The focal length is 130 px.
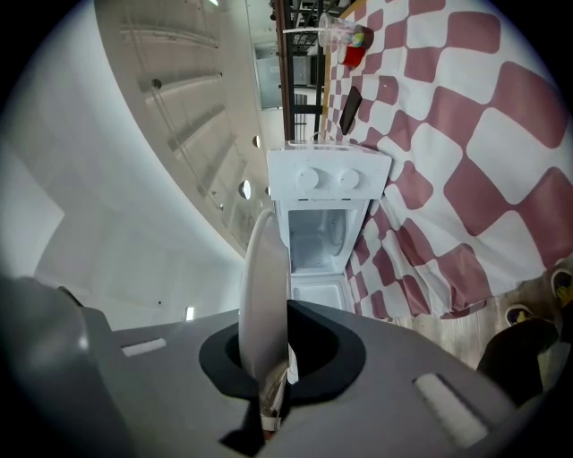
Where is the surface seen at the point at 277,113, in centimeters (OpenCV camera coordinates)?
(-27.7, -369.3, 337.2)

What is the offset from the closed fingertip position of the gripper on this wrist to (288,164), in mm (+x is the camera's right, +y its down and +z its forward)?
(10, -174, 116)

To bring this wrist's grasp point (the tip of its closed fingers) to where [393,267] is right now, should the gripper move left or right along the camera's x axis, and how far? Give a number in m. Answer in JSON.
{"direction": "right", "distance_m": 0.231}

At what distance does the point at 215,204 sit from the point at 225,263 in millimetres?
1588

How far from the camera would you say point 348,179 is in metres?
0.23

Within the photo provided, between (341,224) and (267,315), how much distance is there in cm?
41.5

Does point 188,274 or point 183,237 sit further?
point 188,274

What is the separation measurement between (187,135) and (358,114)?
136.72 inches

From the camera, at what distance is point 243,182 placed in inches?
117.97

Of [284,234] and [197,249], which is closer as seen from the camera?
[284,234]

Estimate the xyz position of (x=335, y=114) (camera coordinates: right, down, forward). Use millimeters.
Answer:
(216, -532, 472)

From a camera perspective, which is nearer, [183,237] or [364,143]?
[364,143]

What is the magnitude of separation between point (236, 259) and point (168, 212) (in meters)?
1.86

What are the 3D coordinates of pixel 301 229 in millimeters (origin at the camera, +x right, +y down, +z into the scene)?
(72, -16, 682)

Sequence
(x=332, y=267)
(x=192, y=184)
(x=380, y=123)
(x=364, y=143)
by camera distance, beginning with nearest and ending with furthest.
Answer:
(x=380, y=123) < (x=364, y=143) < (x=332, y=267) < (x=192, y=184)

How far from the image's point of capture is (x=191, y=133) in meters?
2.24

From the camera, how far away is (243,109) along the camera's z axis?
3160 millimetres

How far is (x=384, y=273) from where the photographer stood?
269 mm

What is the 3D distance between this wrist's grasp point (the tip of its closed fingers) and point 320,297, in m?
0.41

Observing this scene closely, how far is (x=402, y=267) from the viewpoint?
203 mm

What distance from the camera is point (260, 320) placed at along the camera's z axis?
7.0cm

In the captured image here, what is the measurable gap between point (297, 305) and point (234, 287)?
341.8 cm

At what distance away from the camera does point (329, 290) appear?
1.528 ft

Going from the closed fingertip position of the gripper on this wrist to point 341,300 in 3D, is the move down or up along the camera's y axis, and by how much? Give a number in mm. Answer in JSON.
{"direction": "down", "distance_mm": 186}

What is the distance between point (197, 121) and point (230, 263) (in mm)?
3593

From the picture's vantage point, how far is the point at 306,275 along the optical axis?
1.646 feet

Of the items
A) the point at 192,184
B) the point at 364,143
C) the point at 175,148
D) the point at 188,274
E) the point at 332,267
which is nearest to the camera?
the point at 364,143
